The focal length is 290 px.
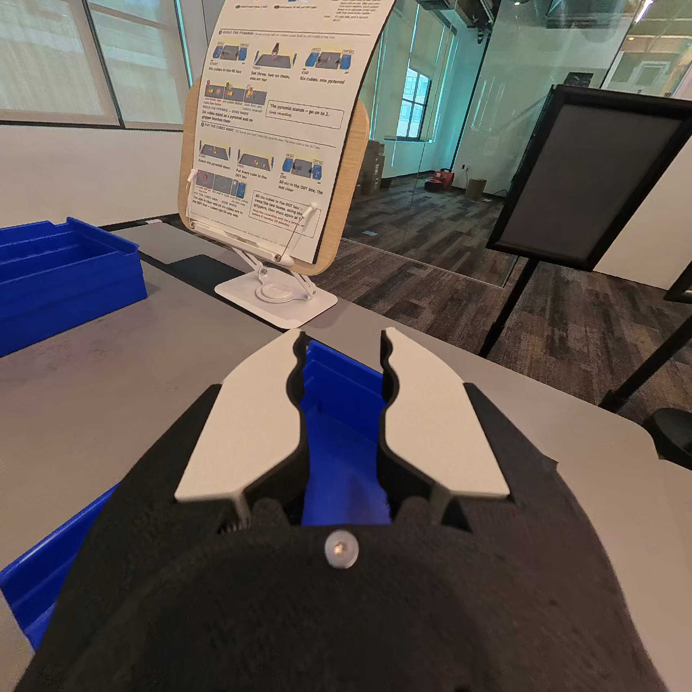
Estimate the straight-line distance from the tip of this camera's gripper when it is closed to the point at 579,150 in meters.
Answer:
0.74

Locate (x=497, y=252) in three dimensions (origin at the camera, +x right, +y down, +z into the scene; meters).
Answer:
(1.733, -1.072, 3.328)

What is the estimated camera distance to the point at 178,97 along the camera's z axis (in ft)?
8.85

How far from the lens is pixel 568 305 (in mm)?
2420

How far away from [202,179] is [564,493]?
60.8 cm

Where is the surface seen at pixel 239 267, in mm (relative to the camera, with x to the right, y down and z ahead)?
(-259, -189, 705)

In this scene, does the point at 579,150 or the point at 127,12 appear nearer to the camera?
the point at 579,150

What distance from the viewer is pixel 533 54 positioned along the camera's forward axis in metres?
4.62

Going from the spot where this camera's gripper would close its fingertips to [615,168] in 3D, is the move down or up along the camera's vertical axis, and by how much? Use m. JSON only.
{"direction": "up", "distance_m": 0.346}

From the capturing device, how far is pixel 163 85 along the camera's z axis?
8.448 feet

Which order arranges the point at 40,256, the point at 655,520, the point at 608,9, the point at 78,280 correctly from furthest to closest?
the point at 608,9, the point at 40,256, the point at 78,280, the point at 655,520

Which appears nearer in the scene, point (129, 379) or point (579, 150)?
point (129, 379)

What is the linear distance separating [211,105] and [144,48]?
3.16 metres

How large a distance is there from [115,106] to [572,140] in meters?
3.32

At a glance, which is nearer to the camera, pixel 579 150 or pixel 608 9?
pixel 579 150

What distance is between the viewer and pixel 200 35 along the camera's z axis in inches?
102.82

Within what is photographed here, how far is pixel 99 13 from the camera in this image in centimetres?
210.6

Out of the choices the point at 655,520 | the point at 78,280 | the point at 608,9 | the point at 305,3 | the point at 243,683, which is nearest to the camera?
the point at 243,683

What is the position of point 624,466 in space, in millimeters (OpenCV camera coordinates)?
(365, 159, 381)

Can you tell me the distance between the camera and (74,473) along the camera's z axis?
0.30 m

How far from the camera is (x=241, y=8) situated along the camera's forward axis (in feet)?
1.41

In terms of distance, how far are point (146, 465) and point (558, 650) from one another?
0.08 m

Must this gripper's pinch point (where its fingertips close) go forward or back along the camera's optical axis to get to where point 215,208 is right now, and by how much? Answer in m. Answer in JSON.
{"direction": "forward", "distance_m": 0.343}

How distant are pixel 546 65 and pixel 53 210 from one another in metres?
6.78

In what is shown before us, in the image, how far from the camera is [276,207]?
0.44 meters

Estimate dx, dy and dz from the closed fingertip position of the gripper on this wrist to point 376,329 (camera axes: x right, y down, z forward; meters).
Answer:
(0.060, -0.026, 0.420)

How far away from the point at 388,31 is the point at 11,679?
22.837ft
